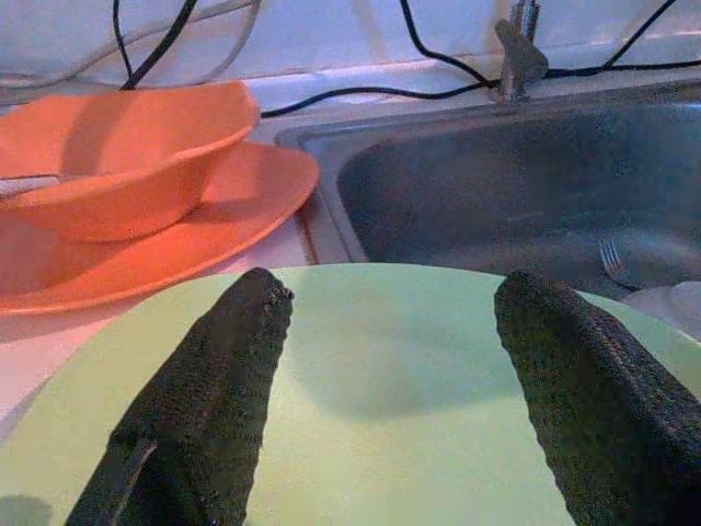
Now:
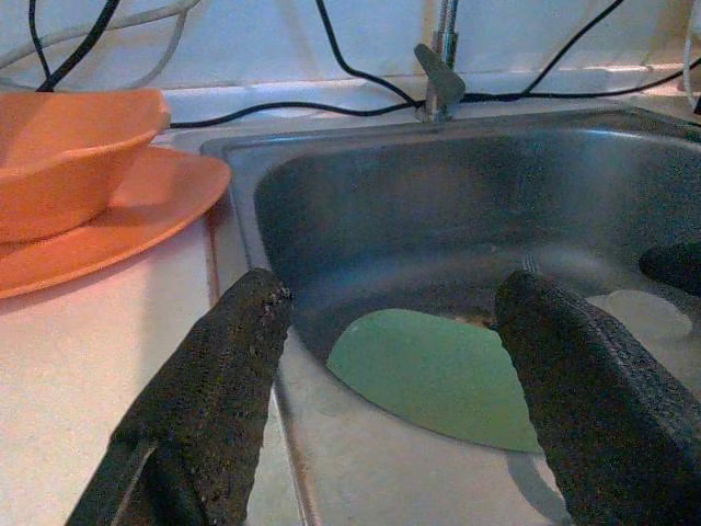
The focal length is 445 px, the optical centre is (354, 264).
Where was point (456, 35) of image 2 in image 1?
[537, 7]
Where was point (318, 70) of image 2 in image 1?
[387, 53]
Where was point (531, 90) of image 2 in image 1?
[614, 62]
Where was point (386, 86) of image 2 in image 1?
[457, 65]
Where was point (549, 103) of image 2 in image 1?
[632, 76]
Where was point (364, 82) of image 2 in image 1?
[435, 63]
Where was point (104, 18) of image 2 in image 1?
[185, 12]
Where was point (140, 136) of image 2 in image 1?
[234, 135]
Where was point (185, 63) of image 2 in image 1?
[257, 52]
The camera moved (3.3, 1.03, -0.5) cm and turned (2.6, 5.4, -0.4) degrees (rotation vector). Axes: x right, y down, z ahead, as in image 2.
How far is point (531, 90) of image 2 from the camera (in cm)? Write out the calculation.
In image 1: (614, 62)
Lens distortion: small
Without the rotation = (614, 62) rotated by (-2.6, -5.4, 0.4) degrees = (558, 96)
Shift in x = 558 − 531 = 27 px
Pixels from centre = 558 − 354 = 204 px
Depth = (focal length × move right − pixels from centre × move ahead) ÷ shift = (445 × 3.3 − 204 × (-0.5)) ÷ 27 = (1468.5 − (-102)) ÷ 27 = 1570.5 ÷ 27 = 58.2 cm
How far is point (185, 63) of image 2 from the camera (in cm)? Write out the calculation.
In image 1: (257, 52)
Lens distortion: small
Without the rotation = (257, 52) rotated by (-2.6, -5.4, 0.4) degrees = (216, 71)
Shift in x = 216 − 185 = 31 px
Pixels from centre = 216 − 354 = -138 px
Depth = (focal length × move right − pixels from centre × move ahead) ÷ shift = (445 × 3.3 − (-138) × (-0.5)) ÷ 31 = (1468.5 − 69) ÷ 31 = 1399.5 ÷ 31 = 45.1 cm
